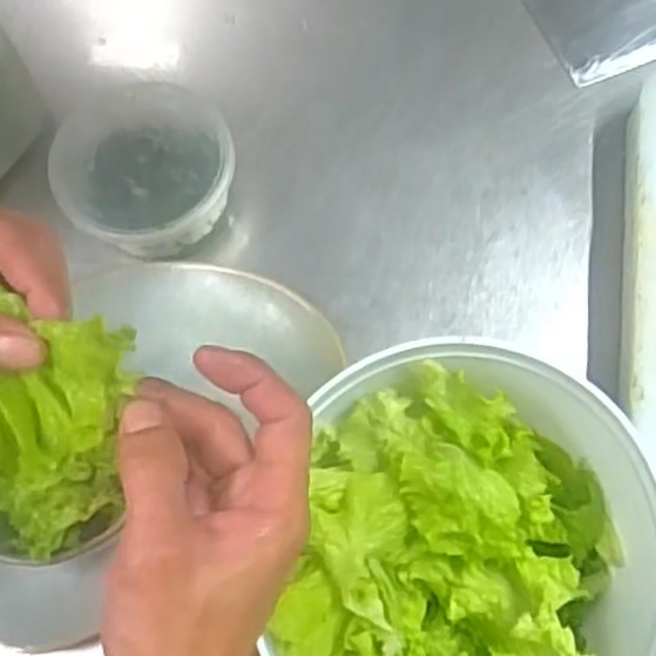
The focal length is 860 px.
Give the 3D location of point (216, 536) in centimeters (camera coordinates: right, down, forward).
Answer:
(-4.0, 7.6, 32.0)

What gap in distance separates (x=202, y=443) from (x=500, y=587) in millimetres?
209

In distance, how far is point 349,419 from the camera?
0.471 meters

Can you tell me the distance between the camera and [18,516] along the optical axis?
490mm

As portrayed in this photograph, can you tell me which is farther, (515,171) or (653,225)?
(515,171)

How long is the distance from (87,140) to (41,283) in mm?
283

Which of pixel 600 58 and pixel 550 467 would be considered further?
pixel 600 58

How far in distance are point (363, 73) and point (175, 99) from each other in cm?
15.1

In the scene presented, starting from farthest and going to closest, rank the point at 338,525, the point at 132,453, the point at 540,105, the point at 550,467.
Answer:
the point at 540,105, the point at 550,467, the point at 338,525, the point at 132,453

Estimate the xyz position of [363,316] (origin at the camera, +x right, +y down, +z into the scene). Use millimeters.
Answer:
(25, -8, 595)

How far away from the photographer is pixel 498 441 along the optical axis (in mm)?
438

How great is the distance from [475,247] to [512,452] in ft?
0.686

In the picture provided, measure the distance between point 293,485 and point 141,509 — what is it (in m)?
0.058

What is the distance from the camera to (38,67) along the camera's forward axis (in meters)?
0.677

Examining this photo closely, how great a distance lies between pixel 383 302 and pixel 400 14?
246 millimetres

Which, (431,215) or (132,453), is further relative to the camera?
(431,215)

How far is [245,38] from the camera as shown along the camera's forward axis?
0.686 m

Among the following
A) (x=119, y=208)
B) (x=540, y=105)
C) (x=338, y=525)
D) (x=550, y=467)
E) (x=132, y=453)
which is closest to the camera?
(x=132, y=453)

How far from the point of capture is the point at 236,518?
1.072 ft

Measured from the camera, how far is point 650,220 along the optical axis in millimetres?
542

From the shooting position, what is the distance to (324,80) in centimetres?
66.1

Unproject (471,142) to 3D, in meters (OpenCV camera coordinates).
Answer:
(0.107, -0.139, 0.630)

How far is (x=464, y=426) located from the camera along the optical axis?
451 mm
